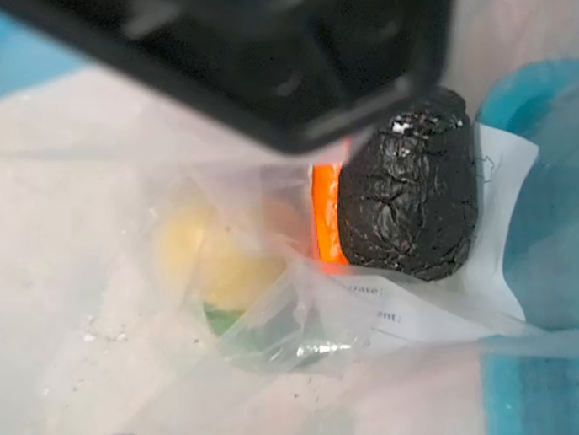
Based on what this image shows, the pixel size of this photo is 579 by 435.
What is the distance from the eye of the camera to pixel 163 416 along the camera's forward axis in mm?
327

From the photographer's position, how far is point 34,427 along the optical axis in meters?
0.324

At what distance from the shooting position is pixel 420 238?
0.707 ft

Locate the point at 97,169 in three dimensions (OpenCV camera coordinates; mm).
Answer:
(-100, -25, 316)

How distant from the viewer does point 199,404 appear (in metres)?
0.328

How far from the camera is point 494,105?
8.66 inches

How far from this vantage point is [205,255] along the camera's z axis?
323mm

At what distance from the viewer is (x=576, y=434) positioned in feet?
1.098

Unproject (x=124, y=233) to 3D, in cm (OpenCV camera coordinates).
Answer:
(-8.5, 0.7, 32.0)

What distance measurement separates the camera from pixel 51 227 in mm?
318

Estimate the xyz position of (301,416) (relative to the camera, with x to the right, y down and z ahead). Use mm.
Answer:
(9, 101, 332)

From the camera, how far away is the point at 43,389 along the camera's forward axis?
0.323 meters
